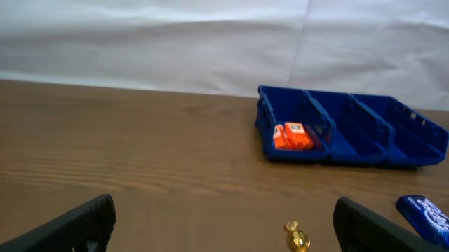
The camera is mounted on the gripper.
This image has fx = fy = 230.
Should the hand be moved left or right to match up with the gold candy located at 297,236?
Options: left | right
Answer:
right
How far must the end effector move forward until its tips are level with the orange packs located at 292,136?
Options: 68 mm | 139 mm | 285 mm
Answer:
285 mm
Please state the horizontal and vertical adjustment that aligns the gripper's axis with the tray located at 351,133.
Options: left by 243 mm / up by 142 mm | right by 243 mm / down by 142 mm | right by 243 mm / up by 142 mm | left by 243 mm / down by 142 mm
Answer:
right by 243 mm / down by 142 mm
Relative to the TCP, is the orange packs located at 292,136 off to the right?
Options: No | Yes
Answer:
Yes
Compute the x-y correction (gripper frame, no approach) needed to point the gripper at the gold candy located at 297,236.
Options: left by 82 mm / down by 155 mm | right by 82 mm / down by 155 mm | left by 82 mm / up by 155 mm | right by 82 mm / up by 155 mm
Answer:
right by 82 mm / down by 155 mm
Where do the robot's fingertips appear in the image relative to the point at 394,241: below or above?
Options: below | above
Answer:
above
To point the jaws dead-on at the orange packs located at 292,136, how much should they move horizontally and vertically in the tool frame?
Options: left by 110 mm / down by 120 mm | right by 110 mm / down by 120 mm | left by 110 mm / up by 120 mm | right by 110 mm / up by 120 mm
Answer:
right by 110 mm / down by 120 mm
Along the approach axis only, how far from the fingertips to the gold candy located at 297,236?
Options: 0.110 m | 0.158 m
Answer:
0.110 m
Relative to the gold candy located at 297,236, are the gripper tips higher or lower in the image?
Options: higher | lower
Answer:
higher
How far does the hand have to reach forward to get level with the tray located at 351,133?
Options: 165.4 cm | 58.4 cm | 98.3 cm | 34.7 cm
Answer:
34.7 cm
